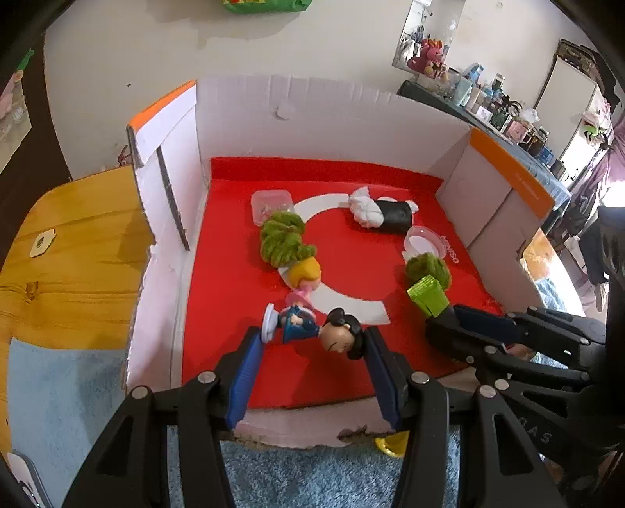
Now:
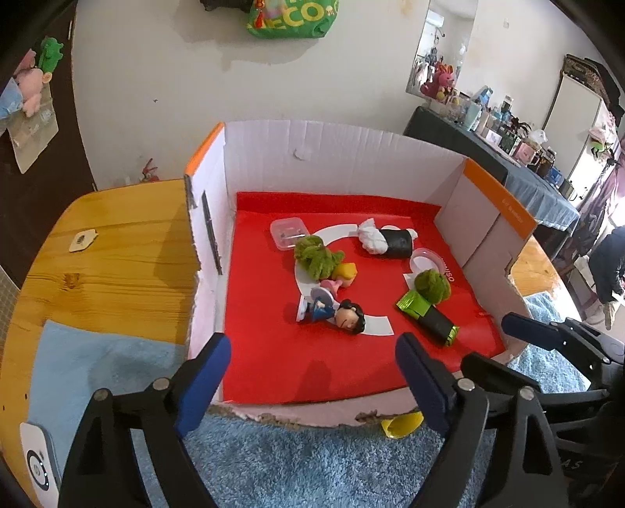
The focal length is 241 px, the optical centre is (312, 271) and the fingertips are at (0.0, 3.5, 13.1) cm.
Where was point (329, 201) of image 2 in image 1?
[319, 168]
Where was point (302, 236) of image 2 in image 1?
[284, 207]
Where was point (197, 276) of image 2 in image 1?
[149, 252]
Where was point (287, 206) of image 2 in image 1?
[271, 173]
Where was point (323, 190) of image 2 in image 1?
[311, 155]
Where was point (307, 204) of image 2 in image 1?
[293, 171]
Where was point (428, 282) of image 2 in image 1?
[425, 271]
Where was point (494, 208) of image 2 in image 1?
[505, 183]
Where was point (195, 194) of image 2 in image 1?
[142, 151]
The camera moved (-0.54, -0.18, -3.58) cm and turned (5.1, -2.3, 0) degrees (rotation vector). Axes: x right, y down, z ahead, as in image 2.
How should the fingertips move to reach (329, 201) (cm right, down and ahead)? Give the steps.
Same point in image 1: (319, 168)
Lens distortion: small
Without the rotation = (319, 168) rotated by (-5.1, 2.3, 0) degrees = (328, 192)
Disparity in y = 192 - 201 = -9 px, too small to triangulate
Estimated depth ~ 26.2 cm
Right of the camera ~ 1.9 cm
Down from the camera ~ -7.8 cm
Offset = (right, down, depth) - fingertips = (1.9, -7.8, 26.2) - (0.0, 3.5, 13.1) = (1.9, -11.3, 13.1) cm
Between the fingers? no
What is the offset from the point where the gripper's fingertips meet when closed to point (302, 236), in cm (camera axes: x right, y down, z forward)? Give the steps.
Same point in image 1: (284, 207)
Lens distortion: small
Without the rotation = (284, 207) rotated by (-5.1, 2.3, 0) degrees = (294, 230)
Disparity in x = 294 - 302 = -8 px, too small to triangulate
Estimated depth ~ 22.5 cm
Right of the camera = (x - centre x) * depth / focal length = (302 - 312) * 22.5 / 241 = -0.9 cm
Down from the camera = (y - centre y) * depth / focal length = (236 - 271) * 22.5 / 241 = -3.3 cm
Offset = (right, down, depth) - fingertips = (-0.9, -3.3, 22.5) - (0.0, 3.5, 13.1) = (-0.9, -6.8, 9.4) cm
Between the fingers? no
